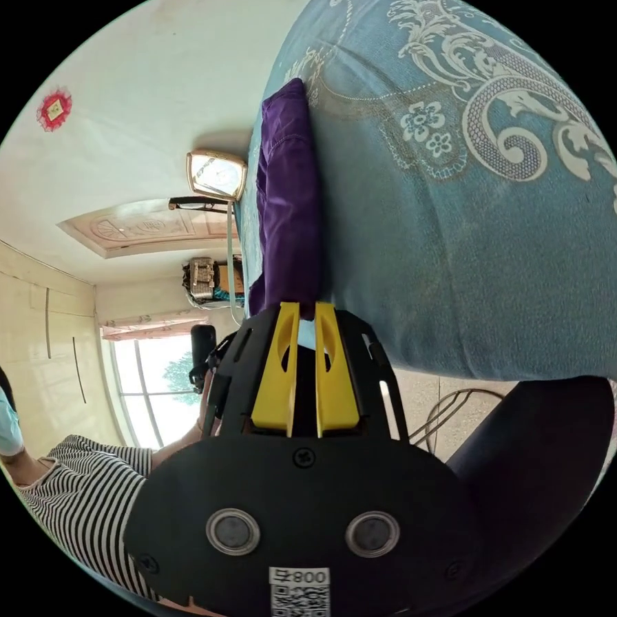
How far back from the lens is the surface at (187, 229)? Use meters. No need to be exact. Around 1.9 m
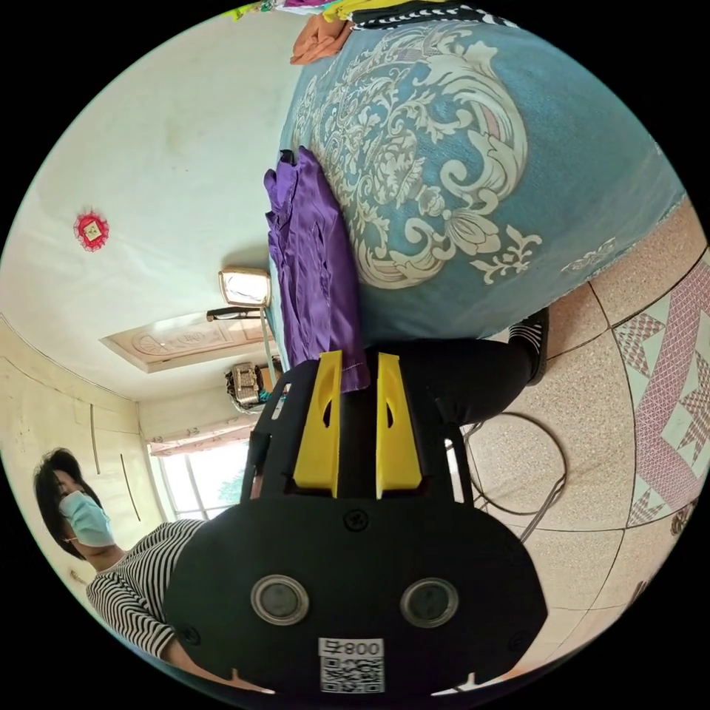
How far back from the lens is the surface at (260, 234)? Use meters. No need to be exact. Around 1.1 m
